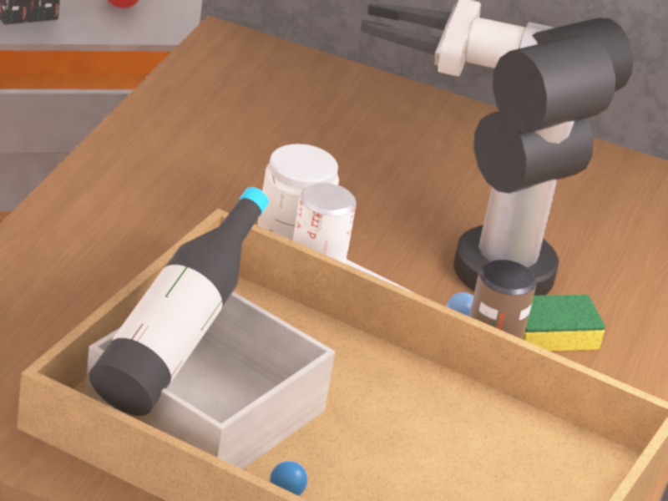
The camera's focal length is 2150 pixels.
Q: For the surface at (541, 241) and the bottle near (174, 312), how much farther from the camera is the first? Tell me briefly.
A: 1.2 ft behind.
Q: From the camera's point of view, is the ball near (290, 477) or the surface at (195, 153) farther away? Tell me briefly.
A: the surface at (195, 153)
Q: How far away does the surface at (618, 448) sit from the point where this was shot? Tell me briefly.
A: Its depth is about 7.9 ft.
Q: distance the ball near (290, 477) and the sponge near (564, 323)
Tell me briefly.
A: Around 1.5 ft.
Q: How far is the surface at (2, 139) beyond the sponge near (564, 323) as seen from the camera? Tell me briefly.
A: Looks like 3.0 ft.
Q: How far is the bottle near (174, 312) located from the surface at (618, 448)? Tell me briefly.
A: I'd say 1.7 ft.
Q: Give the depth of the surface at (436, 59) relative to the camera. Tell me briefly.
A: About 8.9 ft.
